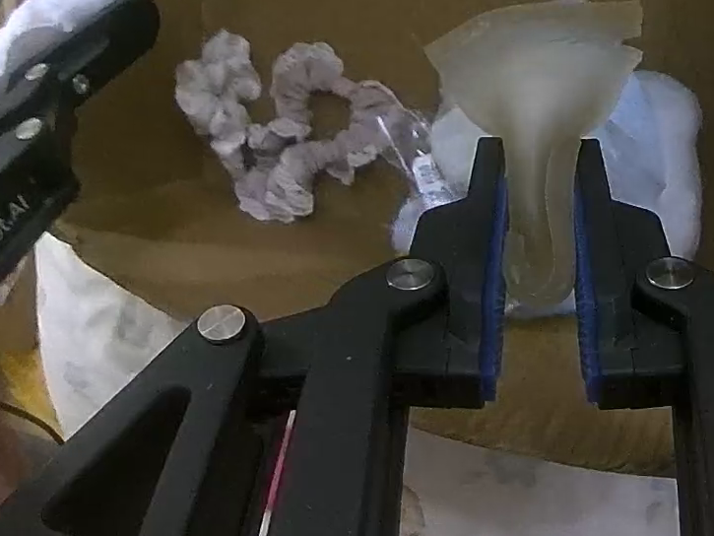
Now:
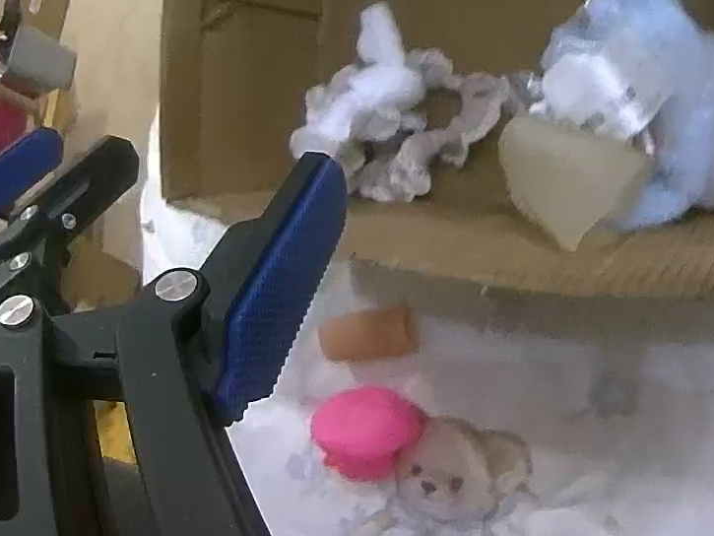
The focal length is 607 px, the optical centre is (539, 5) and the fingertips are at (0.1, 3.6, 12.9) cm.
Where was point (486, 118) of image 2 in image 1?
[376, 140]
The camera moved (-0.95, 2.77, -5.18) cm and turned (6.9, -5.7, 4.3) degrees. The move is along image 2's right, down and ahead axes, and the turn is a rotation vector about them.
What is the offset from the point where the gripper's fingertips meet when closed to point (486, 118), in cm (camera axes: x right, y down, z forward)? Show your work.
In image 1: (376, 140)
Lens distortion: small
Corrected for the turn = (376, 140) rotated by (-6.9, 5.7, -4.3) degrees = (448, 225)
Shift in y = 225 - 118 = 107 px
Pixels from centre = 225 - 5 = 220 px
Depth = (focal length * move down - pixels from centre * move ahead) / shift = (607 * 2.77 - 220 * (-5.18)) / 107 = (1681.39 - (-1139.6)) / 107 = 2820.99 / 107 = 26.4 cm
Right of the camera = (x - centre x) * depth / focal length = (486 - 539) * 26.4 / 607 = -2.3 cm
Down from the camera = (y - centre y) * depth / focal length = (118 - 5) * 26.4 / 607 = 4.9 cm
Offset = (right, down, depth) - fingertips = (-2.3, 4.9, 26.4) - (0.1, 3.6, 12.9) = (-2.4, 1.3, 13.5) cm
Between the fingers? no
